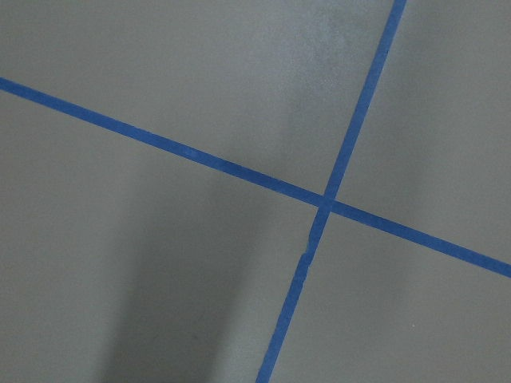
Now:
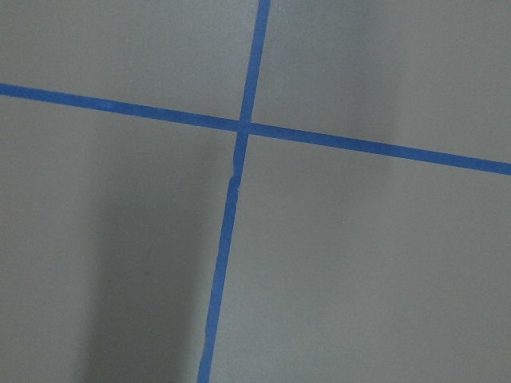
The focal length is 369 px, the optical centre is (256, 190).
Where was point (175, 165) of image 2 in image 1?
[247, 229]
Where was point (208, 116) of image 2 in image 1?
[292, 186]
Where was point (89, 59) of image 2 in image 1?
[182, 103]
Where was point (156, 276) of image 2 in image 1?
[204, 343]
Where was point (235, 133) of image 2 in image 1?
[316, 208]
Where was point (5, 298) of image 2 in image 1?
[40, 333]
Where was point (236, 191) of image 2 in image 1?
[306, 270]
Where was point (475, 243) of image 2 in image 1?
out of view
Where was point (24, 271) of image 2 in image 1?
[67, 309]
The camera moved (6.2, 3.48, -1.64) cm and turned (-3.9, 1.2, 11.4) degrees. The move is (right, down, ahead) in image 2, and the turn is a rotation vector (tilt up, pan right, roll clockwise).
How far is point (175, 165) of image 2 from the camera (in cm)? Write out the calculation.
Match in image 1: (247, 229)
Lens distortion: small
Corrected for the turn = (247, 229) rotated by (3.9, -1.2, -11.4) degrees = (245, 206)
Disparity in x = 245 - 175 = 70 px
Pixels from centre = 245 - 256 = -11 px
Depth = (focal length * move right - pixels from centre * move ahead) / disparity = (369 * 6.2 - (-11) * (-1.64)) / 70 = (2287.8 - 18.04) / 70 = 2269.76 / 70 = 32.4 cm
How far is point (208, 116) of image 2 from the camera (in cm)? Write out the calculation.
Match in image 1: (292, 186)
Lens distortion: small
Corrected for the turn = (292, 186) rotated by (3.9, -1.2, -11.4) degrees = (280, 155)
Disparity in x = 280 - 208 = 72 px
Pixels from centre = 280 - 256 = 24 px
Depth = (focal length * move right - pixels from centre * move ahead) / disparity = (369 * 6.2 - 24 * (-1.64)) / 72 = (2287.8 - (-39.36)) / 72 = 2327.16 / 72 = 32.3 cm
